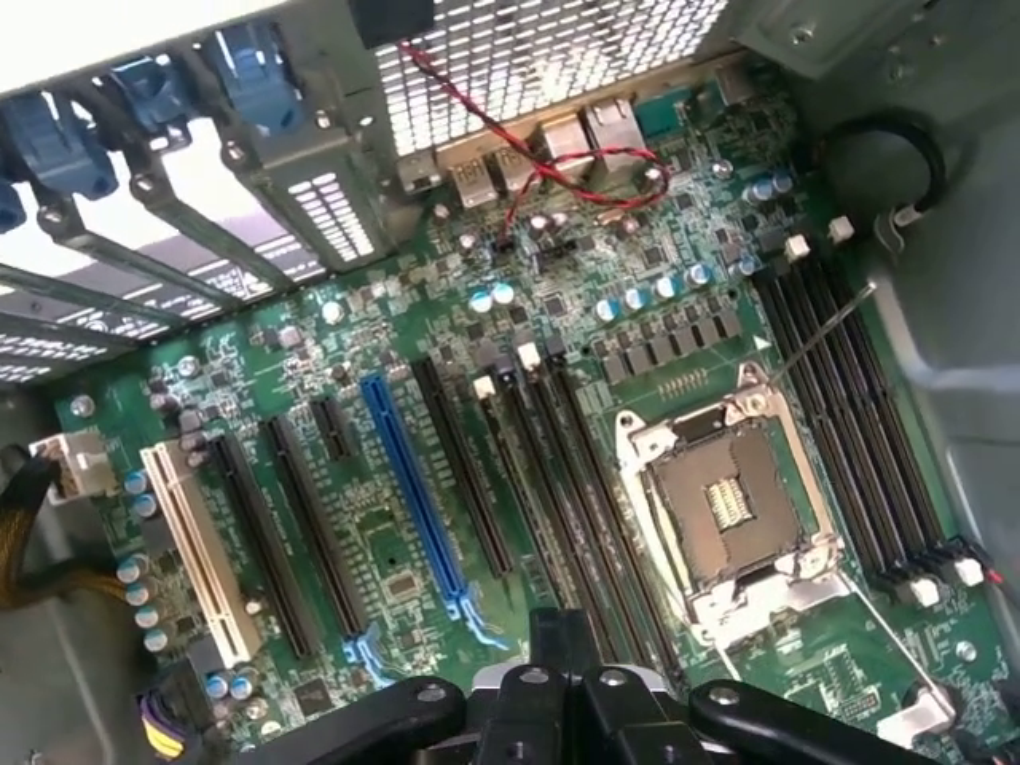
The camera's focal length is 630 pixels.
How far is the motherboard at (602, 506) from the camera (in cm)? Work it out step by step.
True size ≈ 30.9 cm
Edges: (192, 668), (905, 388)
Size in pixels = √((905 − 192)² + (668 − 388)²) = 766 px
Depth = focal length × true size ÷ size in pixels = 630 × 30.9 ÷ 766 = 25.4 cm
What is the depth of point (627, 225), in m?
0.244
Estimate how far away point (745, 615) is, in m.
0.249
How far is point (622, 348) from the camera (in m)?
0.256
